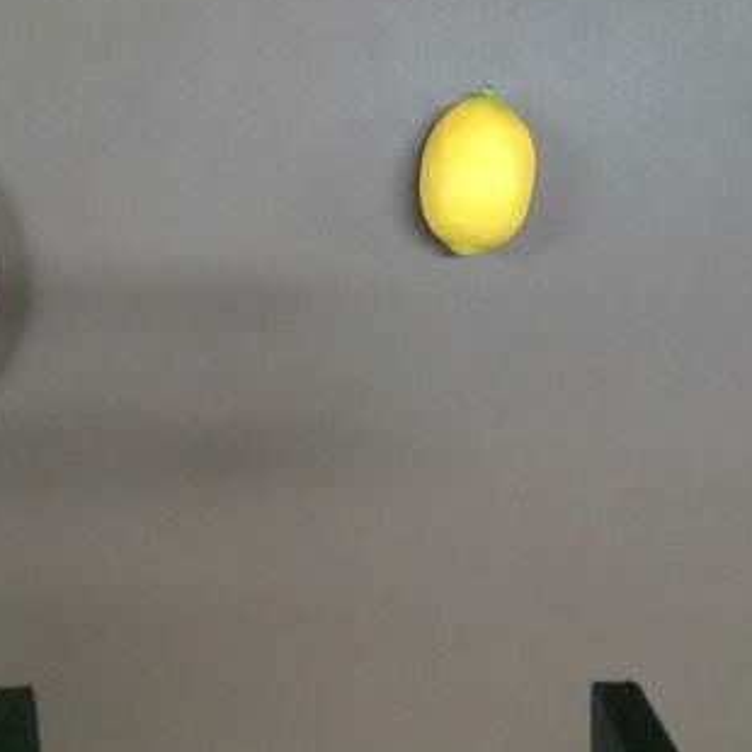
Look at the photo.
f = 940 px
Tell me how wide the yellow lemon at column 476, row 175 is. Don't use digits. Six centimetres.
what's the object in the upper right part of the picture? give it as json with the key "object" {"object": "lemon"}
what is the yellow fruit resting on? a plain grey surface
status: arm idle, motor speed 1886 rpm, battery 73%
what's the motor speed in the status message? 1886 rpm
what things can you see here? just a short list a lemon, a grey surface, two dark gripper tips
